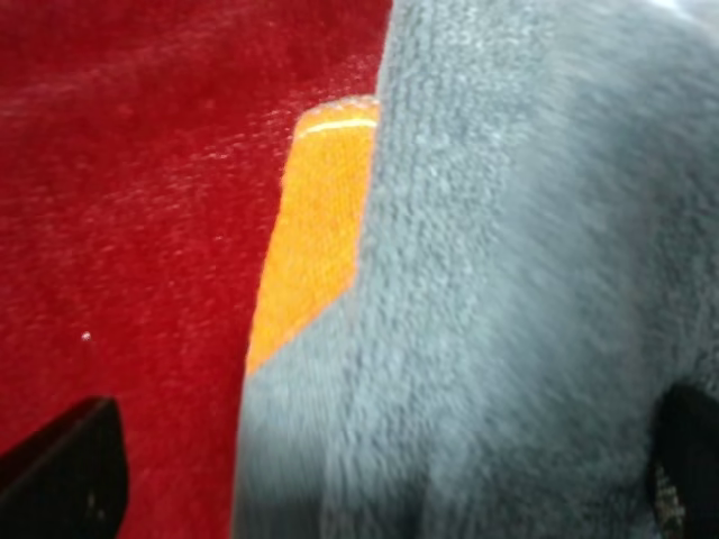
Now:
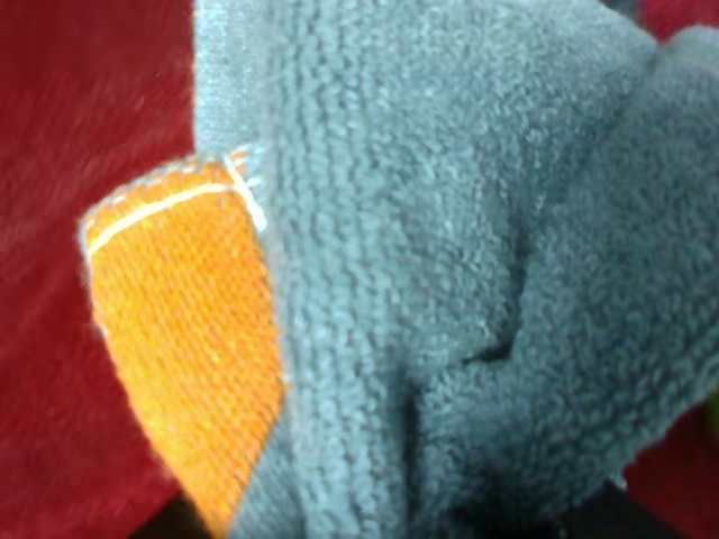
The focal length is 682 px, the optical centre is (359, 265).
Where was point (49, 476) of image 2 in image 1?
hidden
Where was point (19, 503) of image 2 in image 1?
hidden
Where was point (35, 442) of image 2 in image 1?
hidden
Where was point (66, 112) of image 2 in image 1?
out of view
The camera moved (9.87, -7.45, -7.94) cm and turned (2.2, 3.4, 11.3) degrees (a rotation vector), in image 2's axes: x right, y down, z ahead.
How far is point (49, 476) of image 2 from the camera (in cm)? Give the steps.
Same point in image 1: hidden, so can't triangulate
Depth by eye ≈ 25.0 cm
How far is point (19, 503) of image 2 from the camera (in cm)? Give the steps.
Same point in image 1: hidden, so can't triangulate
Depth by eye ≈ 25.0 cm
